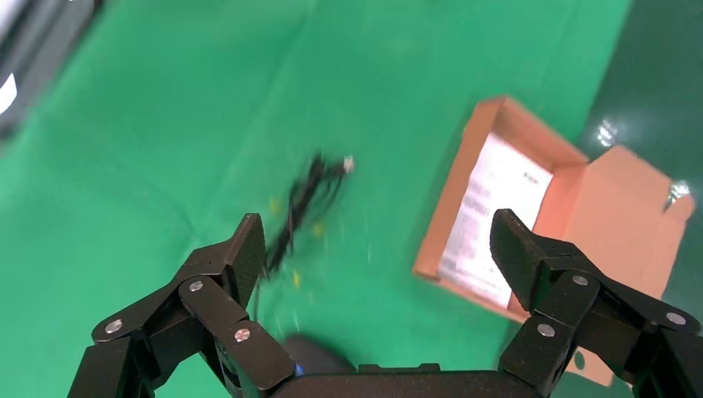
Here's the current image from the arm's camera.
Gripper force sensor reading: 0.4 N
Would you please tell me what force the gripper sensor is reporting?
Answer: 0.4 N
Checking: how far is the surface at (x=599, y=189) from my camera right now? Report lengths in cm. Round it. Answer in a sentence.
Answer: Its depth is about 54 cm.
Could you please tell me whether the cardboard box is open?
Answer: Yes, the cardboard box is open.
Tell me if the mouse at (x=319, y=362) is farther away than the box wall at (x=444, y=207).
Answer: Nope.
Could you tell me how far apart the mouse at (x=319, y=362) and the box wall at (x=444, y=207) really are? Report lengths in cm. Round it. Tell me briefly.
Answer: About 24 cm, straight-line.
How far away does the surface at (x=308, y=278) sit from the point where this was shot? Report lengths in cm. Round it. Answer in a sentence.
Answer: I'd say 40 cm.
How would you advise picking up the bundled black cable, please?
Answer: Grip the bundle gently, without pulling
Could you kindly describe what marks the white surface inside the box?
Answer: Faint, blurry dark print
